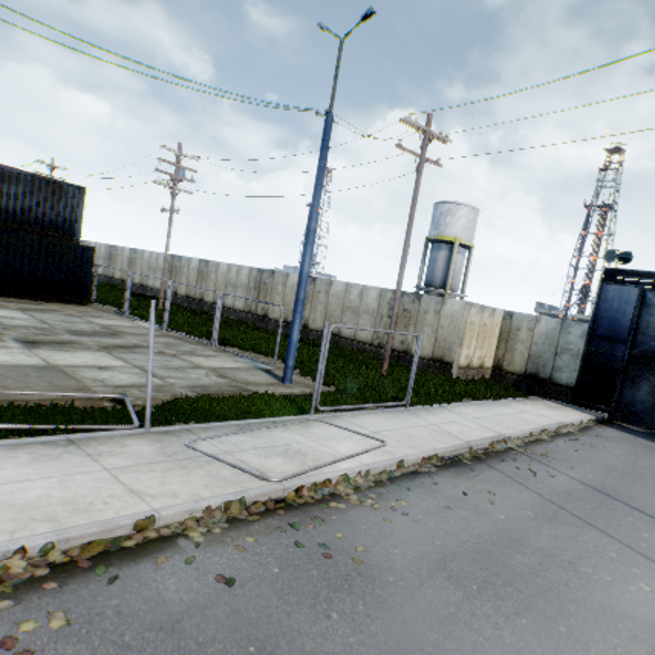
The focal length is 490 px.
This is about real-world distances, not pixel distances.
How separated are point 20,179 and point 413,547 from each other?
2735 centimetres

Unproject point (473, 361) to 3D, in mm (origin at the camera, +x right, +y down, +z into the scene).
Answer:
(6829, 1650, 21921)

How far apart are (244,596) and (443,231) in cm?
4083

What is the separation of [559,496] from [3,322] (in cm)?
1761

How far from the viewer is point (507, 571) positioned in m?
5.77

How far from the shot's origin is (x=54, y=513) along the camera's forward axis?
18.1 feet

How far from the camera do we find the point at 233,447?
841 centimetres

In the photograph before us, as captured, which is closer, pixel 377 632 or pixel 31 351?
pixel 377 632

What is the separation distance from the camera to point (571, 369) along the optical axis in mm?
20511

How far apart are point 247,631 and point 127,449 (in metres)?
4.21

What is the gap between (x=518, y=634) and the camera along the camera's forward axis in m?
4.56

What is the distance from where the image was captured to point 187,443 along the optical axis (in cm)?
820

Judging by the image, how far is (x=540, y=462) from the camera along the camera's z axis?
36.1 ft

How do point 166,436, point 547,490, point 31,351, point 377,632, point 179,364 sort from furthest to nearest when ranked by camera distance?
point 179,364, point 31,351, point 547,490, point 166,436, point 377,632

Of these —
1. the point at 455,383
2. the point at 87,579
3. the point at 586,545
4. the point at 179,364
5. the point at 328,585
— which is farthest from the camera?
the point at 455,383

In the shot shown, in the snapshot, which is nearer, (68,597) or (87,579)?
(68,597)

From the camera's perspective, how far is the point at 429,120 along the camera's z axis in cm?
1780

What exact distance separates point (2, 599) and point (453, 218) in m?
41.9

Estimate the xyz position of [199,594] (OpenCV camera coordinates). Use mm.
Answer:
(-1202, 2578, 4691)

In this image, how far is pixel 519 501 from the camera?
8.29 m

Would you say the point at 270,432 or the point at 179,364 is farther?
the point at 179,364

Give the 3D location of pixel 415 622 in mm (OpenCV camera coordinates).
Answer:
(885, 2947, 4596)

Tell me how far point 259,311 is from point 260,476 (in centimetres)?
2453
